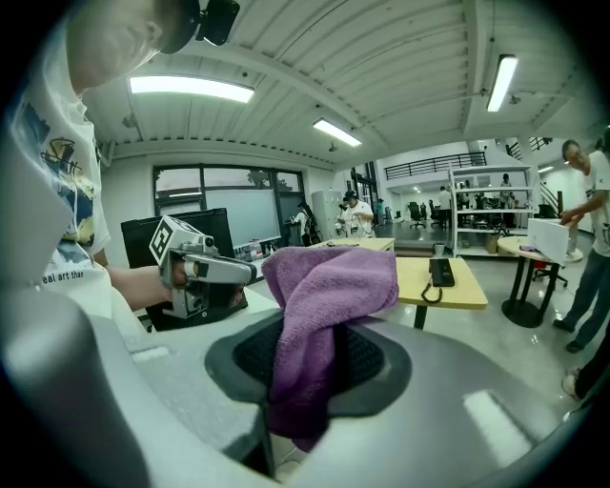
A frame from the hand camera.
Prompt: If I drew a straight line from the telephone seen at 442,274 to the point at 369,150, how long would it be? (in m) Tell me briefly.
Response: Best guess: 4.05 metres.

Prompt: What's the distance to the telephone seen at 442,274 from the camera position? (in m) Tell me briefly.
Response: Its depth is about 0.60 metres.

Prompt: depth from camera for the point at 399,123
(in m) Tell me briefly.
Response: The point at 399,123 sits about 2.12 metres away.

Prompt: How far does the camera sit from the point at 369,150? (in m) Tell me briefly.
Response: 3.46 metres or so.

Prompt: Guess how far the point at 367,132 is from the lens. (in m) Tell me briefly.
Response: It's 2.32 metres away.

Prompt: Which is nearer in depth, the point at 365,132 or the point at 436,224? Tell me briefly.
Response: The closer one is the point at 365,132.

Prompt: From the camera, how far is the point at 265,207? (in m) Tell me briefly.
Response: The camera is 3.34 metres from the point at 265,207.

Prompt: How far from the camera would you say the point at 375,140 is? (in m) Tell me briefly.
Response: Looks like 2.62 metres.

